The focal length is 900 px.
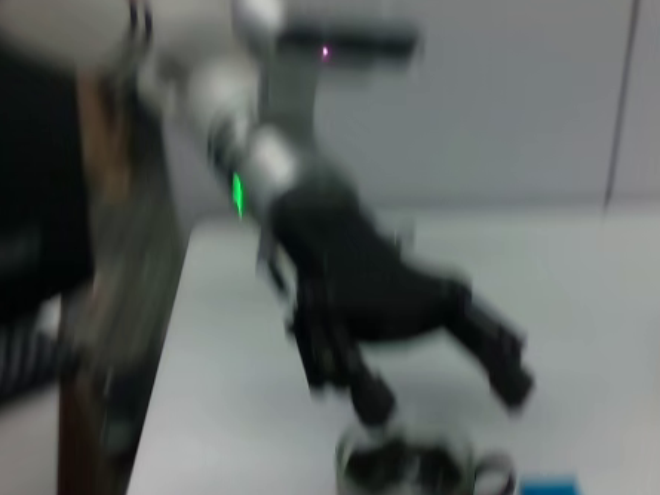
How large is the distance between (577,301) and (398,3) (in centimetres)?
24.5

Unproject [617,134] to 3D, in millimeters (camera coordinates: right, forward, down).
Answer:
(220, 691, -87)

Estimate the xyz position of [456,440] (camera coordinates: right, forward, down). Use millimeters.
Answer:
(65, 458, 99)

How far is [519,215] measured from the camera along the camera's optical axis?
71.7 centimetres

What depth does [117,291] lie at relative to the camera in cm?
148.8

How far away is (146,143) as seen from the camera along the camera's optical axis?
6.314ft

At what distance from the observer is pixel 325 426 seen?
527 millimetres

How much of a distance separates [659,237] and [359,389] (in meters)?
0.379

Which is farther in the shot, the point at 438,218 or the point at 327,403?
the point at 438,218

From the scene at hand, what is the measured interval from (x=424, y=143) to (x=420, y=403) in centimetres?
23.9

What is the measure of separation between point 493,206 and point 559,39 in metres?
0.140

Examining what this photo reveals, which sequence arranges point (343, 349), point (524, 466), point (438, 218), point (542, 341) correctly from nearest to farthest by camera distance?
point (343, 349) → point (524, 466) → point (542, 341) → point (438, 218)

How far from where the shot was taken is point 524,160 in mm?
704

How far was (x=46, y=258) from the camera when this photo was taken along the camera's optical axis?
755mm

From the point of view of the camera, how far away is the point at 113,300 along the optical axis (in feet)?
4.816

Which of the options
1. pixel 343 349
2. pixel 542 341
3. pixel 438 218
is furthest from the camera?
pixel 438 218

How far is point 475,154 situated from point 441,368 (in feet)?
0.683

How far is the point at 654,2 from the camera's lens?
64.0cm

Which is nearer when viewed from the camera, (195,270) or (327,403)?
(327,403)

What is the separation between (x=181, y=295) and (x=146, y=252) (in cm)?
97.1

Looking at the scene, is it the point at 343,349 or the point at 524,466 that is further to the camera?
the point at 524,466

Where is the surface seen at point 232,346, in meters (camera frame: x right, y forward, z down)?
(-0.065, 0.593, 0.065)

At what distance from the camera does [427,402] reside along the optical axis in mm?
537
